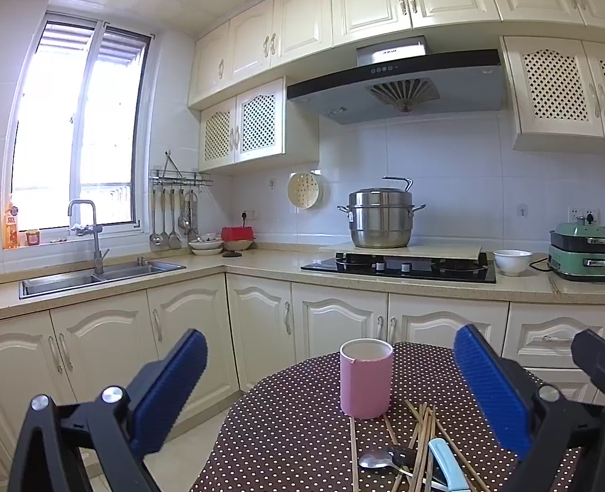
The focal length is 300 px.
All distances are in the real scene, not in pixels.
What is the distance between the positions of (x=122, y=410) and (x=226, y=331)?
4.680 feet

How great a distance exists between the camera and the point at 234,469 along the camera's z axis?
0.974 feet

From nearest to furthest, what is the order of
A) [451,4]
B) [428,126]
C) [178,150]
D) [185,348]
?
[185,348] < [451,4] < [428,126] < [178,150]

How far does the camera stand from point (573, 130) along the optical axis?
685 millimetres

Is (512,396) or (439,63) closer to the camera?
(512,396)

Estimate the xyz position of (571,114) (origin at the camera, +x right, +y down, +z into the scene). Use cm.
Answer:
(96.6, -48.6, 67.5)

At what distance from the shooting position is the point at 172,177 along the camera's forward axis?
1.69m

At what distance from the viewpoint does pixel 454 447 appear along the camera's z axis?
292 millimetres

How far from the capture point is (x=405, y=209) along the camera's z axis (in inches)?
45.68

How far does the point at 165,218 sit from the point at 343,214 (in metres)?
1.06

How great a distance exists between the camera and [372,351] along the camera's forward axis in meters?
0.45

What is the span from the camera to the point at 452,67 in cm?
79.0

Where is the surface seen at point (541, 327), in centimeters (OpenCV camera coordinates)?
(71.4, 25.0, 66.6)

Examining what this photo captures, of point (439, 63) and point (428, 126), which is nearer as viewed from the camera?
point (439, 63)

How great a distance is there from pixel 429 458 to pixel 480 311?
2.123 feet

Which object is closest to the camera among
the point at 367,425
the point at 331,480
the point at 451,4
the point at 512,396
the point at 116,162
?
the point at 512,396

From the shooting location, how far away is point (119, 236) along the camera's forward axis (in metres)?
1.44

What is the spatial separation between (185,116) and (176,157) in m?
0.29

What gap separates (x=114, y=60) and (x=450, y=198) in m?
2.12

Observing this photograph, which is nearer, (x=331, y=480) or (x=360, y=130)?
(x=331, y=480)

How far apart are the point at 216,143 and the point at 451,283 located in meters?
1.55

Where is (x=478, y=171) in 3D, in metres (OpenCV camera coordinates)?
(0.817, -0.350, 1.195)

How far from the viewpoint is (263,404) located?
45.1 cm
